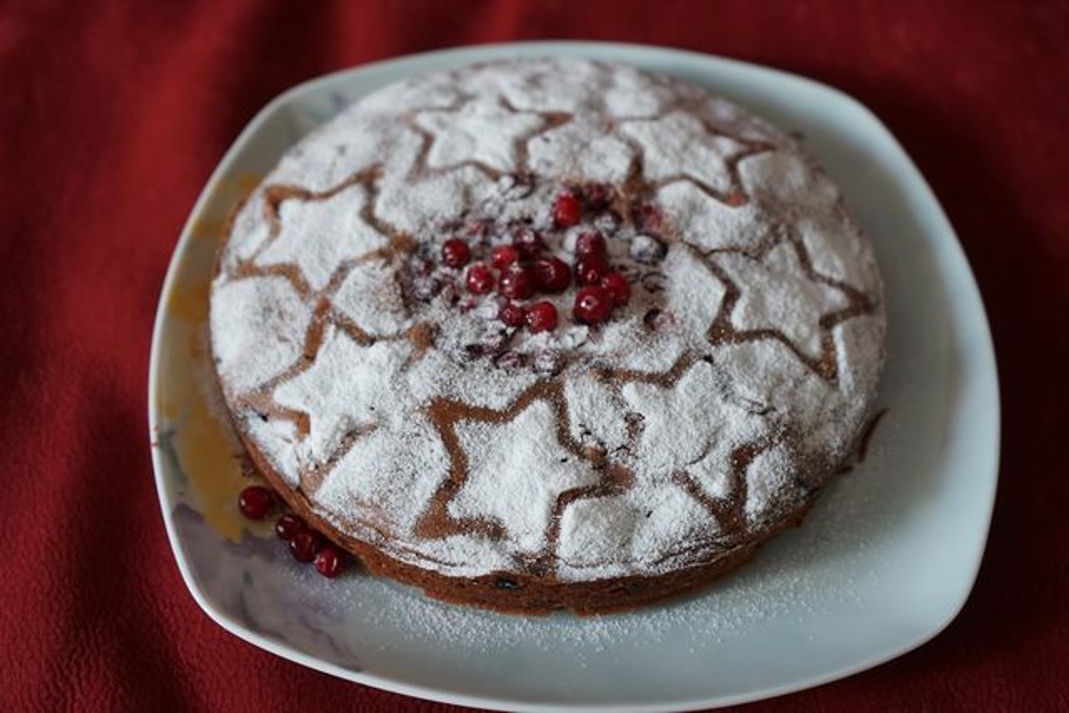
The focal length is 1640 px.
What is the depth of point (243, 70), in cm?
76.8
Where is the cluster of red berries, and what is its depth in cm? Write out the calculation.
Position in the image: (545, 273)
Edge pixels: (443, 261), (627, 279)
Size in pixels = √((627 − 443)² + (279 − 261)²) = 185 px
Actual size ≈ 6.7 cm
Distance = focal length × actual size / size in pixels = 1640 × 6.7 / 185 = 59.4 cm
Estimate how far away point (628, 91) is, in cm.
66.4
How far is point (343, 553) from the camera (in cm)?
59.6
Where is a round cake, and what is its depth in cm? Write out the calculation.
Position in the image: (547, 334)
Edge pixels: (211, 319), (882, 344)
Size in pixels = √((882 − 211)² + (344 − 319)²) = 671 px
Actual size ≈ 24.2 cm
Distance = focal length × actual size / size in pixels = 1640 × 24.2 / 671 = 59.1 cm
